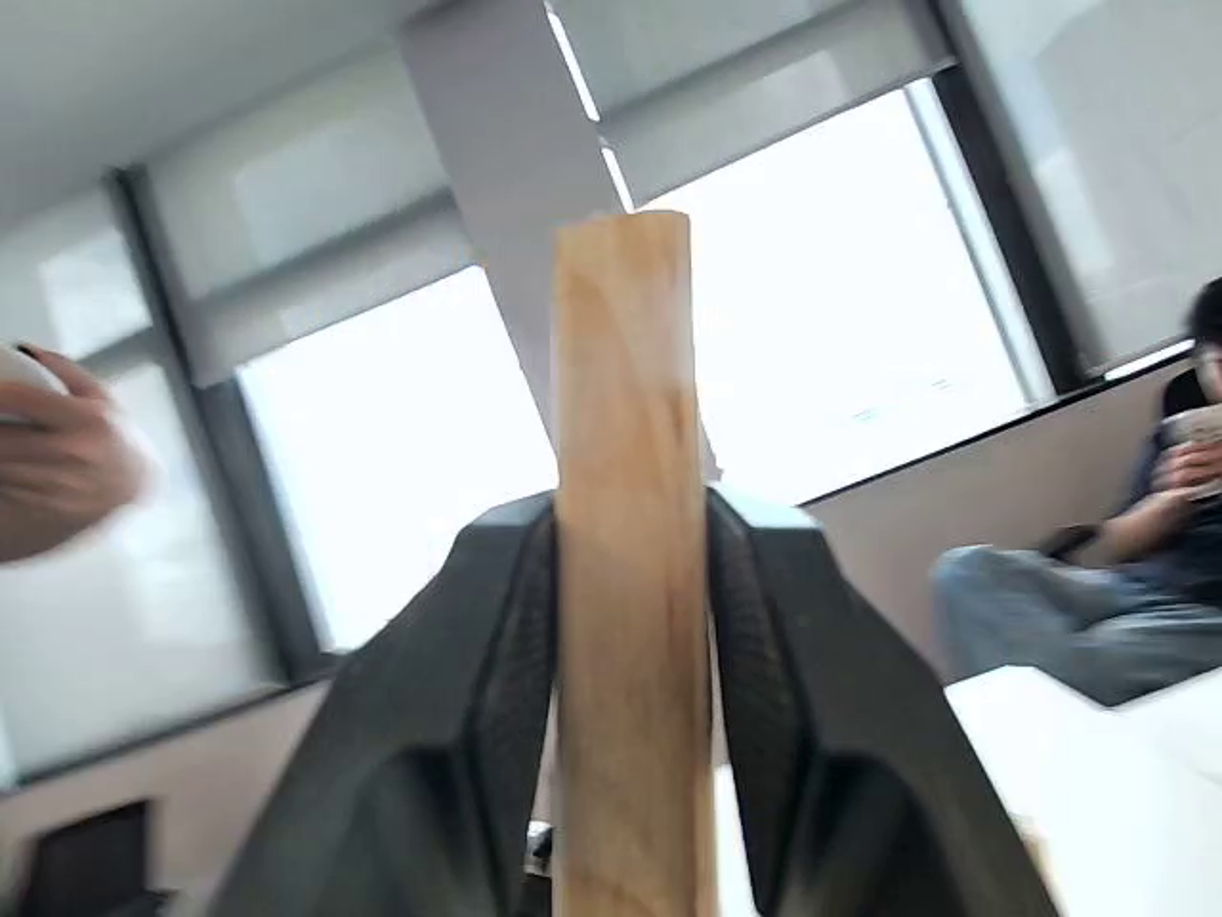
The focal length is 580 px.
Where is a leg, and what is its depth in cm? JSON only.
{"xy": [1012, 606], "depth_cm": 112.7}
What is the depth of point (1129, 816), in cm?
52.1
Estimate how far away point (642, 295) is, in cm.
8.9
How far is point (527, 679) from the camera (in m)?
0.07
